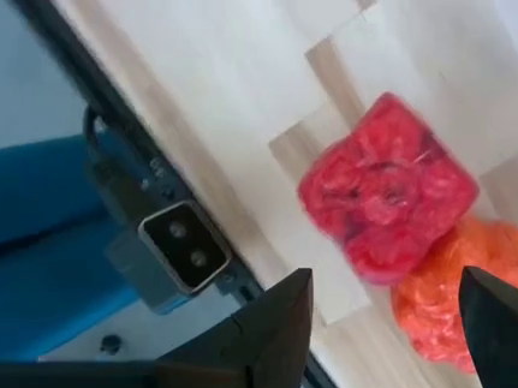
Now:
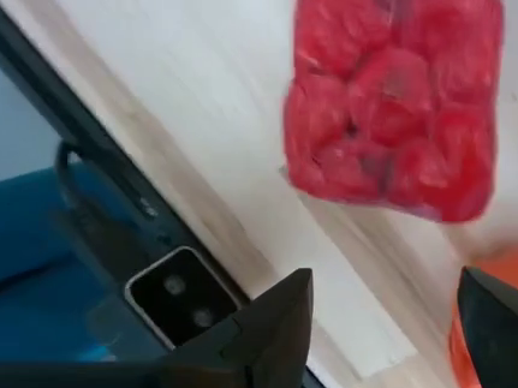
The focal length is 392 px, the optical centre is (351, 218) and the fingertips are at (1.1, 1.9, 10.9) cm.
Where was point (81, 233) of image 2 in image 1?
[103, 183]
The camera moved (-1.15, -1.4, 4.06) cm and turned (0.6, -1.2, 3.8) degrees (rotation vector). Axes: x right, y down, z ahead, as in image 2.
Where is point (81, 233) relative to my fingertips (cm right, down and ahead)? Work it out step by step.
In image 1: (103, 183)
Lens distortion: small
Without the rotation = (103, 183) rotated by (-0.6, 1.2, -3.8) degrees = (113, 204)
Disparity in x = 113 - 81 = 32 px
Pixels from centre = 113 - 351 = -238 px
Depth = (focal length · move right - pixels from centre · move ahead) / disparity = (392 · (-1.15) - (-238) · 4.06) / 32 = (-450.8 - (-966.28)) / 32 = 515.48 / 32 = 16.1 cm
Right of the camera ≈ -11.3 cm
Down from the camera ≈ 0.6 cm
Offset = (right, down, depth) - fingertips = (-11.3, 0.6, 16.1) - (1.1, 1.9, 10.9) = (-12.4, -1.3, 5.2) cm
Would the fingertips close on that exact spot? no
